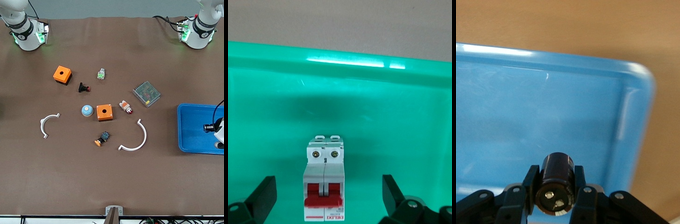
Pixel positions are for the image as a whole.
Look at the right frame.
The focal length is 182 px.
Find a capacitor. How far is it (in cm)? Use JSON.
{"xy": [556, 183], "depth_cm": 12.6}
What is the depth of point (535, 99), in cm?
25.5
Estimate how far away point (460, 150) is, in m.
0.276
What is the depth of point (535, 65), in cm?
23.4
